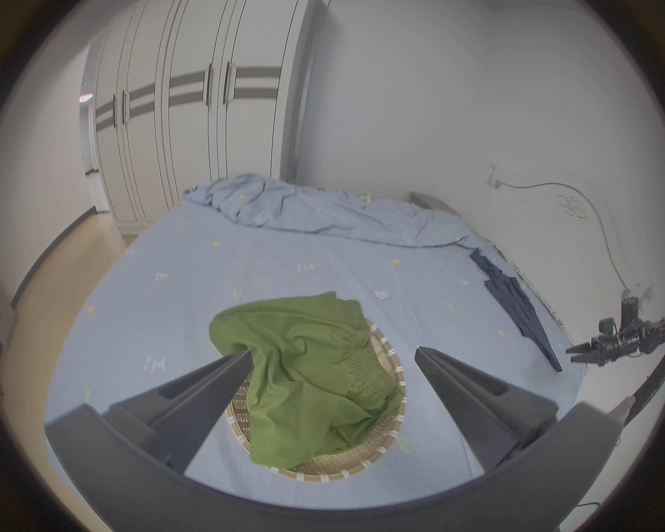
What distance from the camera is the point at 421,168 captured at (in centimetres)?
148.8

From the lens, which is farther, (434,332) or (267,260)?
(267,260)

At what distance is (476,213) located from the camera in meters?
1.198

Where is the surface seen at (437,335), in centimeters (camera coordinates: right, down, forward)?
(27.2, 18.0, 40.5)

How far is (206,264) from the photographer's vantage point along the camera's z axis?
441mm

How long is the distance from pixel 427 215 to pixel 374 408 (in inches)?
36.98

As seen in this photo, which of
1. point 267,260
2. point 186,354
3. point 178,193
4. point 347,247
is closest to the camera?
point 186,354

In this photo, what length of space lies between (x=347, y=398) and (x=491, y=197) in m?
1.631

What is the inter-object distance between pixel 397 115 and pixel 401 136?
0.184m

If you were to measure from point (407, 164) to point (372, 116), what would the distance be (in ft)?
1.799

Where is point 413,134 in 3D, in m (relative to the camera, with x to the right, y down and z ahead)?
(0.718, -1.165, 1.281)

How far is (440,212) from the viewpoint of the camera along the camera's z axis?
1020mm

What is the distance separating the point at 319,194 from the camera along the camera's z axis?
0.818 metres

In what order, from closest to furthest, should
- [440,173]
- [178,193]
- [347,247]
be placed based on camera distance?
1. [347,247]
2. [178,193]
3. [440,173]

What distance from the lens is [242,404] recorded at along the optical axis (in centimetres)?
18.6

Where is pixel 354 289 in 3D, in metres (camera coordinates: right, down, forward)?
(0.060, 0.063, 0.480)

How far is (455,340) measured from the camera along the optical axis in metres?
0.399

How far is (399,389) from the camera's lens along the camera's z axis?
0.227 meters

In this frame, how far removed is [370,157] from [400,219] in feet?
3.131

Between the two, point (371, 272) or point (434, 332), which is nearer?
point (434, 332)

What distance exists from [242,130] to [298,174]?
0.719 meters

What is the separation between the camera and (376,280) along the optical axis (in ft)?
1.726
